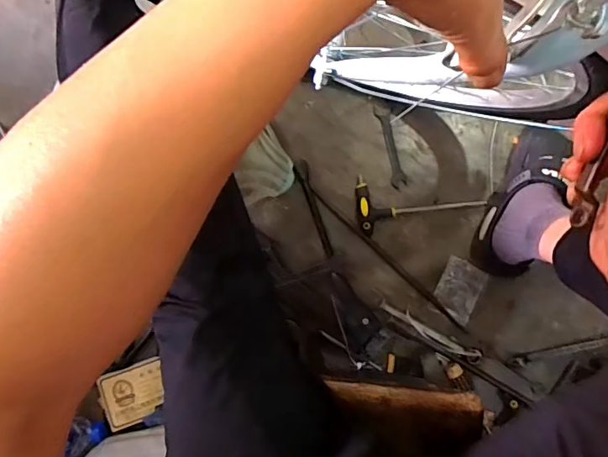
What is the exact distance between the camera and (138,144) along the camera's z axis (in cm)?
16.0

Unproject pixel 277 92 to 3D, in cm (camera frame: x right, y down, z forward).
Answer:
(-1.0, -4.9, 17.5)

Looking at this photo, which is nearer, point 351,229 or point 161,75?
point 161,75

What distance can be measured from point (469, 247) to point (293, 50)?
2.299 ft

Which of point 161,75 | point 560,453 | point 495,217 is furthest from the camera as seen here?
point 495,217

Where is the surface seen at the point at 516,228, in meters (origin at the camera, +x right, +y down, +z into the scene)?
(0.320, -0.001, 0.732)

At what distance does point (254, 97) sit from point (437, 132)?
692mm

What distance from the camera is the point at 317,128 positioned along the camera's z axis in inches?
32.43

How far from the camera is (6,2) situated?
868mm

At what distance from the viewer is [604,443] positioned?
1.229 feet

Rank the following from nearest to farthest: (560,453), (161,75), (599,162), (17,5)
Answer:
(161,75)
(599,162)
(560,453)
(17,5)

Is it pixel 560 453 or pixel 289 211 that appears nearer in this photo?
pixel 560 453

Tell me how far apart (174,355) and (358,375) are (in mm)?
405

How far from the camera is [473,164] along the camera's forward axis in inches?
31.66

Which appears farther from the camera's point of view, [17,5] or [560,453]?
[17,5]

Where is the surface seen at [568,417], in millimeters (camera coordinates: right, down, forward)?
(222, 158, 409)

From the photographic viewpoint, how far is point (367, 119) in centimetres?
81.8

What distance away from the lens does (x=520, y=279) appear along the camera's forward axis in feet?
2.547

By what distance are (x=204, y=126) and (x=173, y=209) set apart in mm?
37

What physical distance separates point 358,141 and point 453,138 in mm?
157

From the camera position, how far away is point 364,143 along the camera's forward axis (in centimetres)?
81.9

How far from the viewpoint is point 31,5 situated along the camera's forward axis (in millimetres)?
874

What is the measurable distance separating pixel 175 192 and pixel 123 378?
2.423 feet
